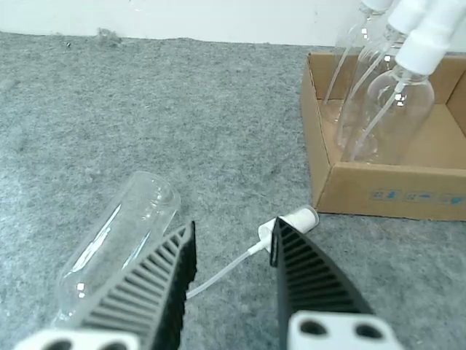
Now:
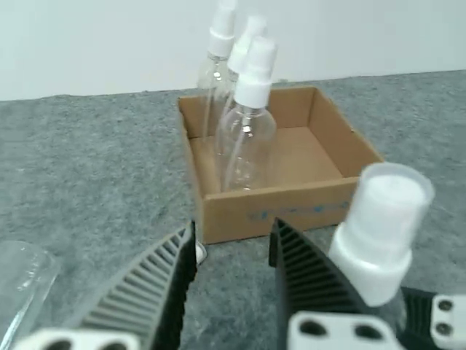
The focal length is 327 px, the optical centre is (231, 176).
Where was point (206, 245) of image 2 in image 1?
[318, 213]
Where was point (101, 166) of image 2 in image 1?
[218, 114]
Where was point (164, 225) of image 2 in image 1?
[275, 184]
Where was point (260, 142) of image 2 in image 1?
[409, 114]
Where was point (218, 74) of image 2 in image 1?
[365, 30]
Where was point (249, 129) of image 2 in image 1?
[399, 97]
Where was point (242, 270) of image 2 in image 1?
[353, 246]
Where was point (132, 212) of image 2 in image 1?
[245, 165]
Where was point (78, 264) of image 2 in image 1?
[192, 204]
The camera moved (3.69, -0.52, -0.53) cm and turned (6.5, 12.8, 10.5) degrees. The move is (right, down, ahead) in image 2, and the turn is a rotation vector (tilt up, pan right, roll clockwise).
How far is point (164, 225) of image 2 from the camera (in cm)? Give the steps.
Same point in image 1: (275, 184)
Lens distortion: small
With the camera's turn undone = (275, 184) rotated by (-6.5, -12.8, -10.5) degrees = (206, 220)
Parallax in x = 206 - 164 = 42 px
Pixels from centre = 206 - 231 = -25 px
Depth = (focal length * move right - pixels from centre * move ahead) / parallax = (327 * 3.69 - (-25) * (-0.53)) / 42 = (1206.63 - 13.25) / 42 = 1193.38 / 42 = 28.4 cm
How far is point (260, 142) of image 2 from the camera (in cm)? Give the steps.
Same point in image 1: (409, 114)
Lens distortion: small
With the camera's turn undone = (409, 114) rotated by (-6.5, -12.8, -10.5) degrees = (312, 133)
Parallax in x = 312 - 260 = 52 px
Pixels from centre = 312 - 231 = 81 px
Depth = (focal length * move right - pixels from centre * move ahead) / parallax = (327 * 3.69 - 81 * (-0.53)) / 52 = (1206.63 - (-42.93)) / 52 = 1249.56 / 52 = 24.0 cm
